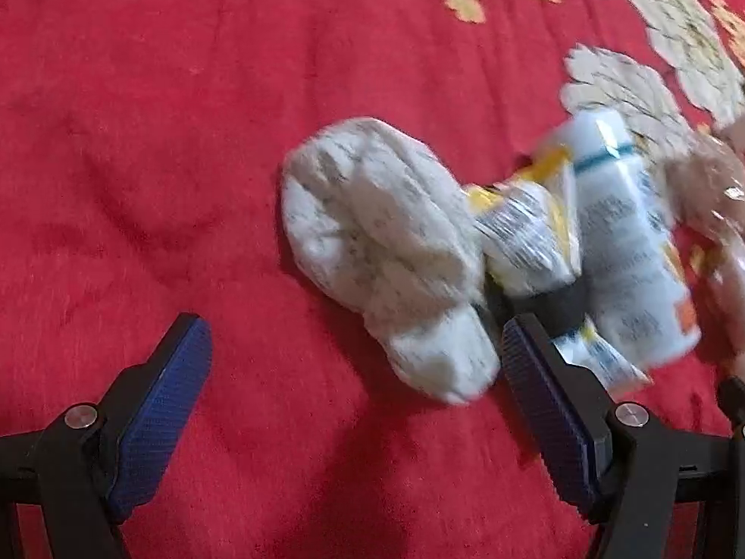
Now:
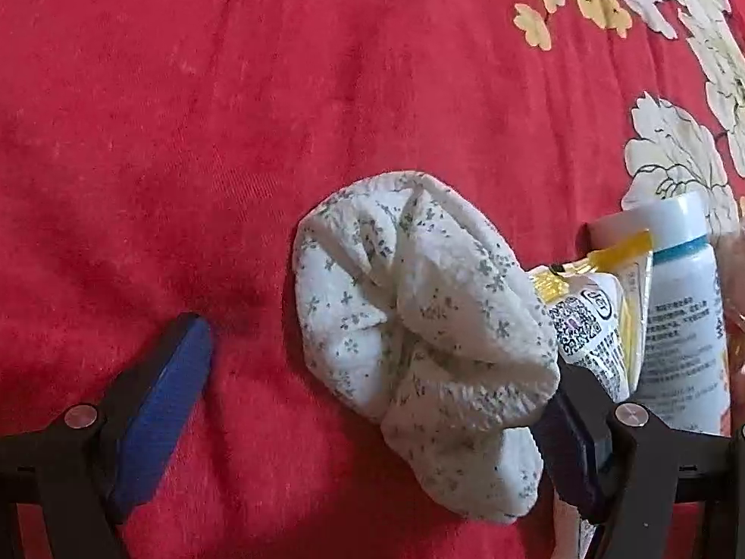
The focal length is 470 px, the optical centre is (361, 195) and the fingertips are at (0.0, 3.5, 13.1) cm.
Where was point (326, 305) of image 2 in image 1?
[304, 218]
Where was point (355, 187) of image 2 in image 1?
[319, 133]
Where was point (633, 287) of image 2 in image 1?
[559, 190]
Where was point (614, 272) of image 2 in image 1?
[540, 181]
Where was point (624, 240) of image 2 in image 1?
[547, 156]
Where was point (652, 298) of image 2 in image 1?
[578, 200]
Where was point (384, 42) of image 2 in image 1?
[335, 33]
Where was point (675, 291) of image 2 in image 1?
[600, 193]
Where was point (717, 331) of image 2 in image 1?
[650, 224]
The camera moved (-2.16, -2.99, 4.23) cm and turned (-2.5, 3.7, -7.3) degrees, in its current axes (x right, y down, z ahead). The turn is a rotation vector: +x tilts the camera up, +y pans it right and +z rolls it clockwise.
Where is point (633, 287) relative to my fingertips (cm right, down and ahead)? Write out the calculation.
In image 1: (559, 190)
Lens distortion: too large to triangulate
Estimated depth ≈ 12.8 cm
Right of the camera ≈ 8.6 cm
Down from the camera ≈ 2.9 cm
From the fingertips = (right, down, depth) - fingertips = (8.6, 2.9, 12.8) - (0.0, 3.5, 13.1) = (8.6, -0.6, -0.3) cm
Between the fingers? no
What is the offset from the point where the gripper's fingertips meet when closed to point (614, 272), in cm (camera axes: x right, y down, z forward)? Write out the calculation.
In image 1: (540, 181)
Lens distortion: too large to triangulate
Estimated depth ≈ 13.5 cm
Right of the camera ≈ 8.2 cm
Down from the camera ≈ 2.5 cm
From the fingertips = (right, down, depth) - fingertips = (8.2, 2.5, 13.5) - (0.0, 3.5, 13.1) = (8.2, -1.0, 0.4) cm
Between the fingers? no
